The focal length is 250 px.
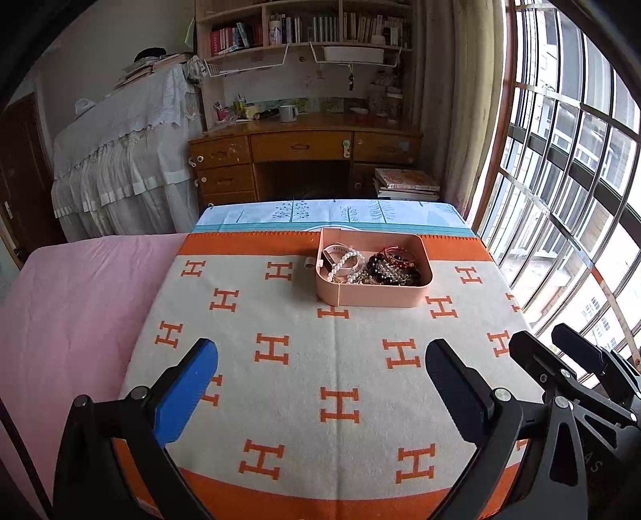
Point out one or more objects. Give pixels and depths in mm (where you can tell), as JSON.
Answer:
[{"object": "cream blanket", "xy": [304, 384], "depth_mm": 281}, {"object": "pink tray", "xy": [373, 296], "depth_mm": 346}, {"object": "white pearl bracelet", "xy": [348, 262]}]

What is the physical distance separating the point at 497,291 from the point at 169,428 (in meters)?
0.490

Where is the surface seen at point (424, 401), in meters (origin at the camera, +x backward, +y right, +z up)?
(-0.253, 0.131, -0.160)

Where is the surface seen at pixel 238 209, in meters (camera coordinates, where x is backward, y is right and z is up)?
(-0.585, -0.202, 0.155)

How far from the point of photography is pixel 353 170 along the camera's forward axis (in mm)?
1144

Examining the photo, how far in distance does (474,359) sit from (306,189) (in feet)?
4.575

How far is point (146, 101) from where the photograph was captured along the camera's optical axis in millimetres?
885

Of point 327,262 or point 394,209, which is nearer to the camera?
point 327,262

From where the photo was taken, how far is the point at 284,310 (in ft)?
1.193

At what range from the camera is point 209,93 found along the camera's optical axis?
1.081 meters

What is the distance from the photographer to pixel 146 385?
26.3cm

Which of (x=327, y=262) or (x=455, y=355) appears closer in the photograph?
(x=455, y=355)

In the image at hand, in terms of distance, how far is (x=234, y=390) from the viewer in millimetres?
273

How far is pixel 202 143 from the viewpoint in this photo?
40.78 inches

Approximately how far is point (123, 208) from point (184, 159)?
52.1cm

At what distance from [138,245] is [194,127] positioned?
87.9cm

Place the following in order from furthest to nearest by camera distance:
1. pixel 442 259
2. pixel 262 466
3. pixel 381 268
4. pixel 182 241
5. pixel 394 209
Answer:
pixel 182 241 > pixel 394 209 > pixel 442 259 > pixel 381 268 > pixel 262 466

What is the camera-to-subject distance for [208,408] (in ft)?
0.829
